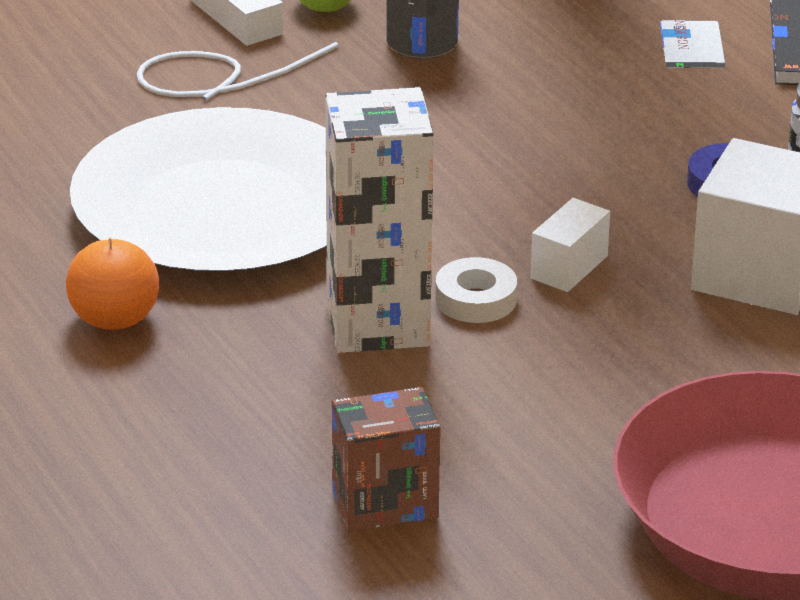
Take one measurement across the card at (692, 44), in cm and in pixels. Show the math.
True size ≈ 5.3 cm
Edge pixels: (663, 44), (721, 44)
Size in the image = 721 − 663 = 58 px
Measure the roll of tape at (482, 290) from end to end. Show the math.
True size ≈ 6.4 cm
Edge pixels: (436, 290), (516, 290)
Size in the image = 516 − 436 = 80 px
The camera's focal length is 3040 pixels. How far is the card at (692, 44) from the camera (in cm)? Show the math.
Depth = focal length × true size / size in the image = 3040 × 5.3 / 58 = 277.8 cm
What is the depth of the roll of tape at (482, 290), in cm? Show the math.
Depth = focal length × true size / size in the image = 3040 × 6.4 / 80 = 243.2 cm
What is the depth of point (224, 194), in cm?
257.8
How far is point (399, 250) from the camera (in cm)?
234.8
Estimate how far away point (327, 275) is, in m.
2.428
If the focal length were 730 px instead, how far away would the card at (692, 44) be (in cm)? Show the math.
Depth = focal length × true size / size in the image = 730 × 5.3 / 58 = 66.7 cm
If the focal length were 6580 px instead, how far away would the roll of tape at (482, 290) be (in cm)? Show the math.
Depth = focal length × true size / size in the image = 6580 × 6.4 / 80 = 526.4 cm
